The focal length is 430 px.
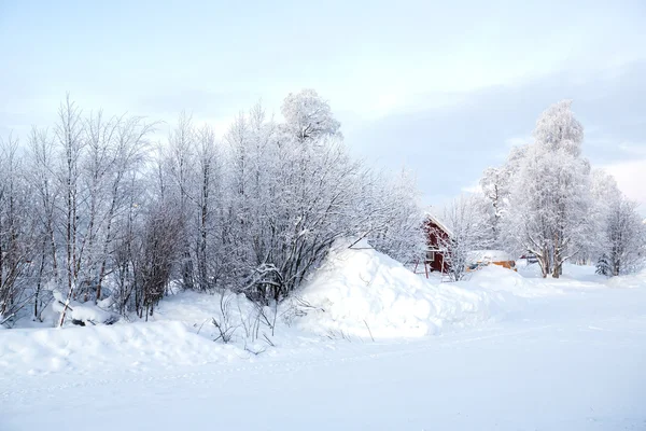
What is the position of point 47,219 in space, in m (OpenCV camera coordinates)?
(-7.03, 0.10, 11.03)

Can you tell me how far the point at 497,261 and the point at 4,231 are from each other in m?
31.0

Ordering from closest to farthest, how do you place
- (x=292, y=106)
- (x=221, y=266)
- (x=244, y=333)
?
(x=244, y=333), (x=221, y=266), (x=292, y=106)

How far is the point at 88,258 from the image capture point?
10.9 meters

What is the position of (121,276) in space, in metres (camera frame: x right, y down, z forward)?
(-5.08, 1.53, 10.87)

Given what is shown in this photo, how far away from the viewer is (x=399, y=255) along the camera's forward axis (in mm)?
18469

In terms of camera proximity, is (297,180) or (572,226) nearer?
(297,180)

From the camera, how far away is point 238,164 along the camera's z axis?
14.4 meters

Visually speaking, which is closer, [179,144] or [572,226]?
[179,144]

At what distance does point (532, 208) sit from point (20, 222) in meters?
28.8

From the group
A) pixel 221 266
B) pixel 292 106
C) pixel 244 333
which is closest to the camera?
pixel 244 333

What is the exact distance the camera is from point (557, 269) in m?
29.1

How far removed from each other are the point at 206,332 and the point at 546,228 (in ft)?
86.4

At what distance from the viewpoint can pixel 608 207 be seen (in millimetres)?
30203

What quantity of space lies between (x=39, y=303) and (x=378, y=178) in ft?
39.2

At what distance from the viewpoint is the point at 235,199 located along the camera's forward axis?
45.5 ft

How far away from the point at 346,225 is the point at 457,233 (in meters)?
12.0

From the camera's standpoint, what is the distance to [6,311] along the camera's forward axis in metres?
9.34

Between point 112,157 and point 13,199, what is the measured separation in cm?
250

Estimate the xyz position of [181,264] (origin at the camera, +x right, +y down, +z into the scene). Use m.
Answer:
(-4.40, 1.52, 13.41)

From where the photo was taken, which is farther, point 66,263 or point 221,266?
point 221,266

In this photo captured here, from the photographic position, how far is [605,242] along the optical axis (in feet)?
93.5

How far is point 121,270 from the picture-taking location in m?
10.9
